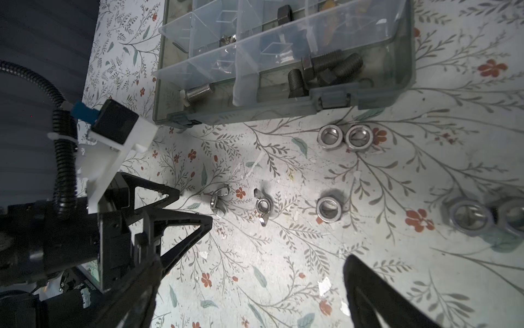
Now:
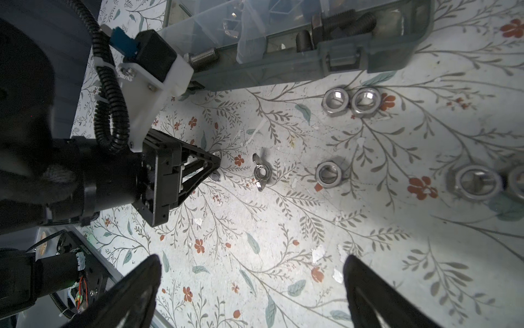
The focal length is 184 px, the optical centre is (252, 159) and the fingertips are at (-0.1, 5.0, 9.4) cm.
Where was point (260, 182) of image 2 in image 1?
[263, 216]
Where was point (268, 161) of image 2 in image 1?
[269, 193]
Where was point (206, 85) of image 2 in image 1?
[202, 120]
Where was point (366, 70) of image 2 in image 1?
[357, 107]
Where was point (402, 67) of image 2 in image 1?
[391, 104]
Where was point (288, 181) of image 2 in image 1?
[290, 214]
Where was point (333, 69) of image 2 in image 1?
[326, 108]
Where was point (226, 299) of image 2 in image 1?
out of view
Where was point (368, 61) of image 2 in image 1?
[358, 103]
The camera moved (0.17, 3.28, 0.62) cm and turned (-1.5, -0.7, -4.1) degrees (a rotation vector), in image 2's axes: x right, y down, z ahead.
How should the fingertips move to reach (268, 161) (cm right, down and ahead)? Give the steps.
Same point in image 1: (269, 193)
Lens distortion: small
With the camera's turn undone = (269, 193) rotated by (1.5, 0.7, 4.1) degrees = (269, 189)
Parallax in y = 189 - 161 = 28 px
Pixels from centre = 189 - 159 = 30 px
Depth = (focal length · move down - pixels from centre · move ahead) / parallax = (184 · 3.28 - 30 · 0.62) / 28 = (603.52 - 18.6) / 28 = 584.92 / 28 = 20.9 cm
Right of the camera = (x - centre x) · depth / focal length = (268 - 252) · 20.9 / 184 = 1.8 cm
Down from the camera = (y - centre y) · depth / focal length = (161 - 159) · 20.9 / 184 = 0.2 cm
Offset = (right, down, depth) - fingertips = (1.8, 0.2, 20.9) - (-0.1, 5.0, 9.4) = (1.9, -4.8, 11.5) cm
Would closing now pinch that exact spot? no
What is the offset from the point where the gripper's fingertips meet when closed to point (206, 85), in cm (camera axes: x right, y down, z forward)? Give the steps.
Same point in image 1: (202, 120)
Lens distortion: small
With the camera's turn undone = (202, 120) rotated by (1.5, 0.7, 4.1) degrees = (207, 112)
Parallax in y = 112 - 85 = 27 px
Pixels from centre = 112 - 159 = -47 px
Depth = (focal length · move down - pixels from centre · move ahead) / parallax = (184 · 3.28 - (-47) · 0.62) / 27 = (603.52 - (-29.14)) / 27 = 632.66 / 27 = 23.4 cm
Right of the camera ≈ -5.9 cm
Down from the camera ≈ -8.9 cm
Offset = (right, down, depth) - fingertips = (-5.9, -8.9, 23.4) - (-0.1, 5.0, 9.4) = (-5.8, -13.9, 14.0) cm
Would closing now pinch that exact spot? no
